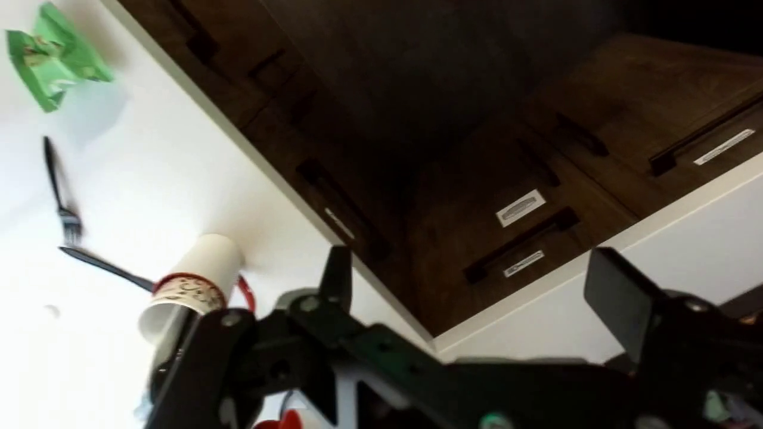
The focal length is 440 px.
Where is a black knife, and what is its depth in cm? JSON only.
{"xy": [78, 254], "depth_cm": 61.1}
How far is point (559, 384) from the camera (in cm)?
9.1
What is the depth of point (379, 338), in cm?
9.5
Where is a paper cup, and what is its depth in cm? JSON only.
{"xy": [197, 288], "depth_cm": 50.3}
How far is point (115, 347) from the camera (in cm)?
70.0
